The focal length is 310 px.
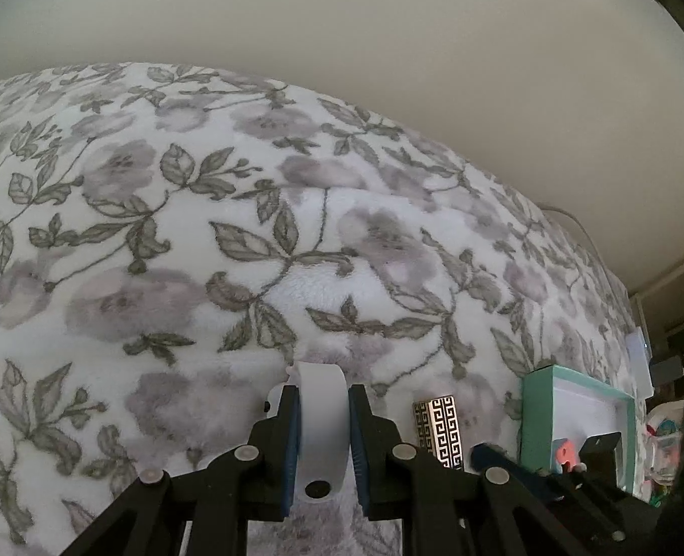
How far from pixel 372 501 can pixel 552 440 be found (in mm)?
175

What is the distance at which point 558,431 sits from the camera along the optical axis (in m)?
0.19

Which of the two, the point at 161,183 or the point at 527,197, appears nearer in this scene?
the point at 161,183

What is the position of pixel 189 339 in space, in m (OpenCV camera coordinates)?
(-0.077, 0.030, 0.139)

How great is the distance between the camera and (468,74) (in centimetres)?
28.0

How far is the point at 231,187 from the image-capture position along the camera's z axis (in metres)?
0.20

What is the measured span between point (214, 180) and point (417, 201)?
0.16 metres

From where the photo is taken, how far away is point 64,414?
0.09 meters

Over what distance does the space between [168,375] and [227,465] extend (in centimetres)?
8.7

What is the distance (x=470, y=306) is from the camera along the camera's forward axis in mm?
217

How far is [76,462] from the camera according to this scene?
3.39 inches

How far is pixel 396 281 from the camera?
20.2cm

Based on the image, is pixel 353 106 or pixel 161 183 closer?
pixel 161 183

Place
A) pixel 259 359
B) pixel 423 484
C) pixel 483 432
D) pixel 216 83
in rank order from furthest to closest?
1. pixel 216 83
2. pixel 483 432
3. pixel 259 359
4. pixel 423 484

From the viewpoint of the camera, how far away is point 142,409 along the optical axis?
0.375 ft

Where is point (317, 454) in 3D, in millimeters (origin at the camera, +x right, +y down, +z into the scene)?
(-8, 62, 96)

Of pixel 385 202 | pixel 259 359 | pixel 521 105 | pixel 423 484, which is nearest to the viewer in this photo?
pixel 423 484

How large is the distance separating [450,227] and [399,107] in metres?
0.18

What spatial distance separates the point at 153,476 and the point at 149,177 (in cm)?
19.7

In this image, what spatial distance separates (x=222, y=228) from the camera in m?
0.18

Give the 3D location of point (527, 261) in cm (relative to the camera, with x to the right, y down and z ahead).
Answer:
(19.3, -2.3, 28.1)

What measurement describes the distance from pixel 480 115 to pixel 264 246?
0.32 meters

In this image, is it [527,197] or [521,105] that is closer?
[521,105]
